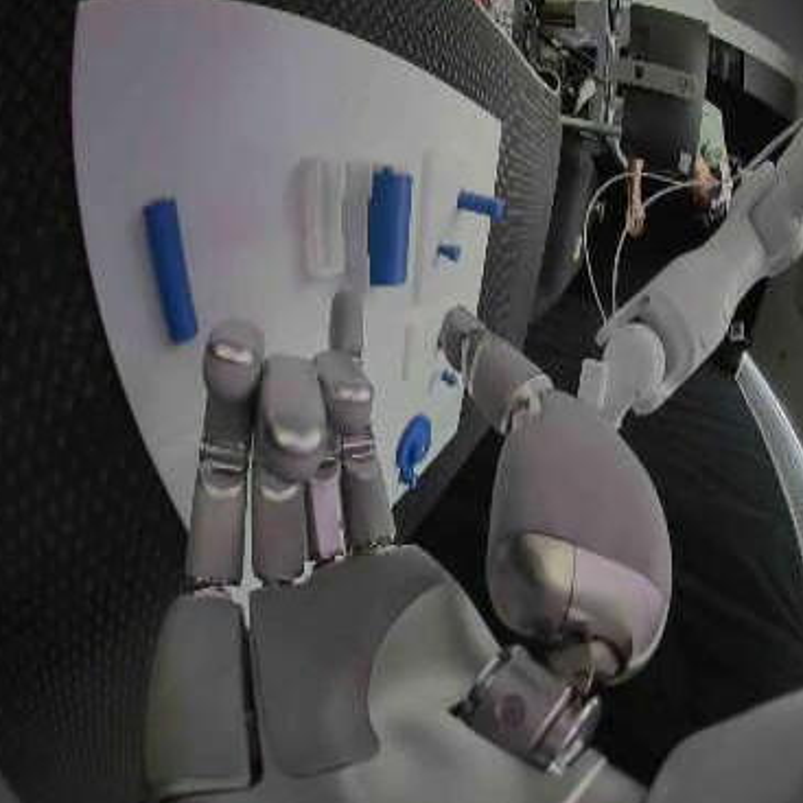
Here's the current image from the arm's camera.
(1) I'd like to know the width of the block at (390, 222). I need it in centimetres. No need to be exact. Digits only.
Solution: 3
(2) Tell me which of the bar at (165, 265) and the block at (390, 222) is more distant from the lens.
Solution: block
